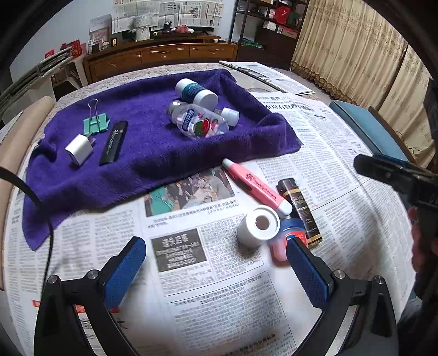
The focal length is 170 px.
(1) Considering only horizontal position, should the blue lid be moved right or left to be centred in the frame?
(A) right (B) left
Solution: (B)
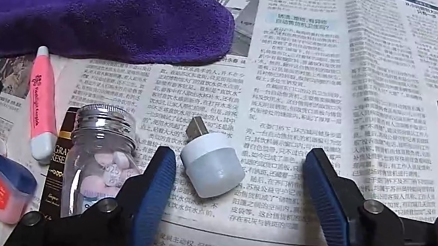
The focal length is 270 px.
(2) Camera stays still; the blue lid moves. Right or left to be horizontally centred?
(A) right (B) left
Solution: (A)
